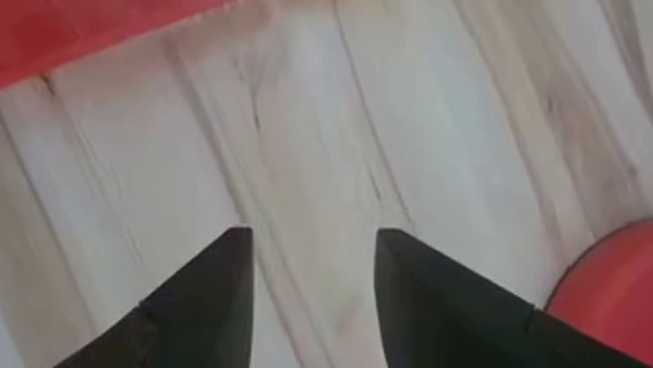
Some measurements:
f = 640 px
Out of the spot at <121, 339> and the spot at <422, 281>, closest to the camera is the spot at <121, 339>.
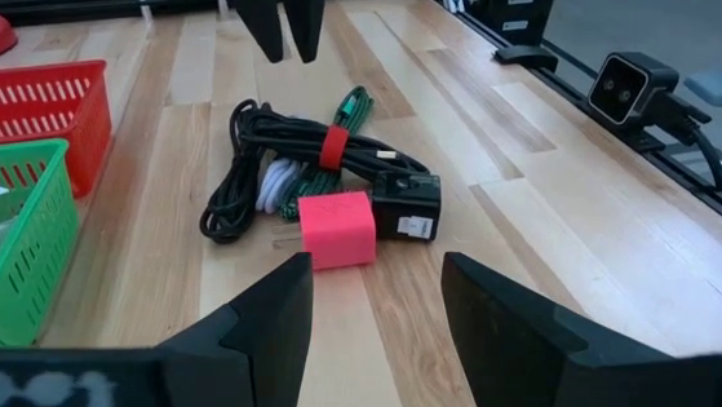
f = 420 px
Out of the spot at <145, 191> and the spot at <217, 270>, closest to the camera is the spot at <217, 270>.
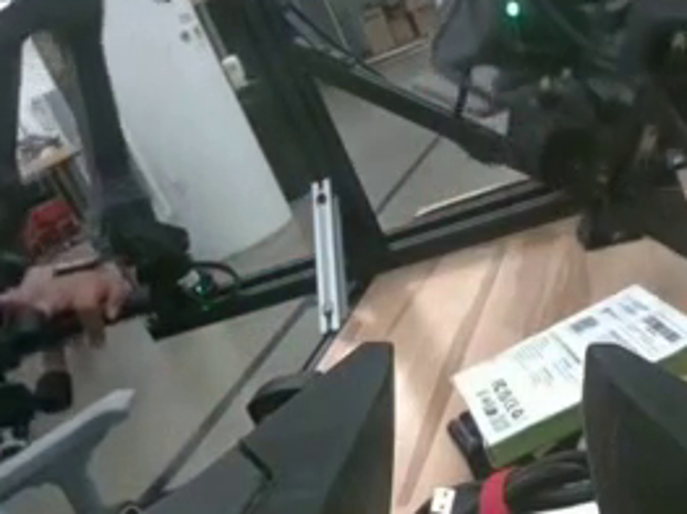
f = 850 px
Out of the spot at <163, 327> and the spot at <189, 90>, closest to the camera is the spot at <163, 327>.
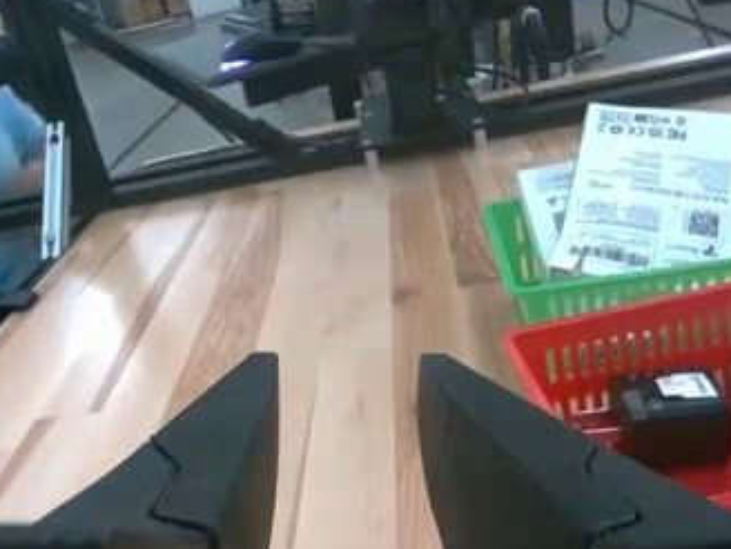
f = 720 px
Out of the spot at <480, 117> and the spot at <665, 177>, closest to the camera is the spot at <665, 177>.
